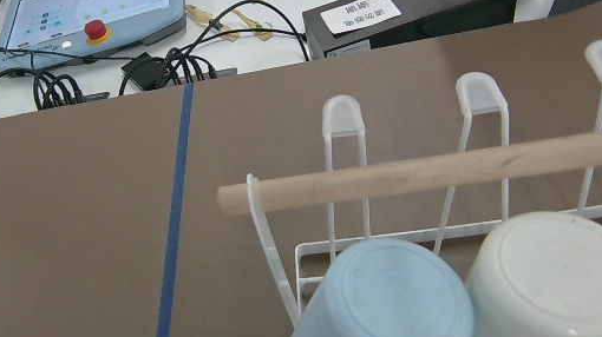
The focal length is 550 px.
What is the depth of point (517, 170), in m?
0.216
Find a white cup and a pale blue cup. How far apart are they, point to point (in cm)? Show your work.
White cup: at (554, 317), depth ≈ 18.6 cm
Pale blue cup: at (377, 328), depth ≈ 19.7 cm
Gap across the image ≈ 5.9 cm
Depth gap = 19.7 − 18.6 = 1.1 cm
Distance = √(gap across the image² + depth gap²) = √(5.9² + 1.1²) = 6.0 cm
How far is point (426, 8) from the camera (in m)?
0.606
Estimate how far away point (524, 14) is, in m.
0.658
